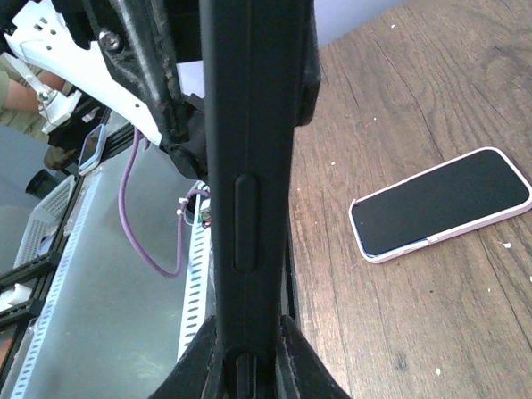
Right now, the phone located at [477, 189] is 0.310 m from the gripper tips.
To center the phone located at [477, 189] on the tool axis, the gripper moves 0.208 m to the right and 0.044 m down.
